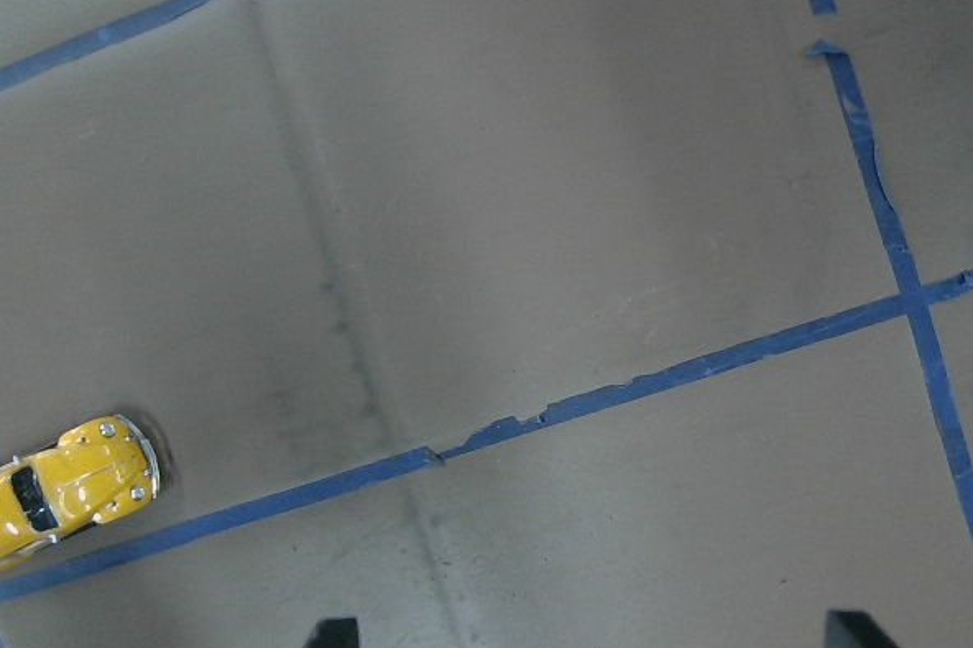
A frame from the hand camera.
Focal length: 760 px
Relative to the end effector, the car falls on the left.
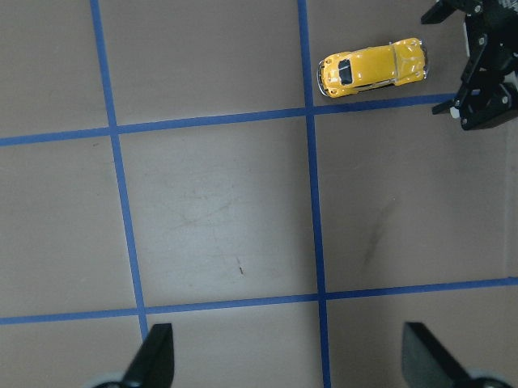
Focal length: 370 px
Relative to the end effector, the car falls on the right.
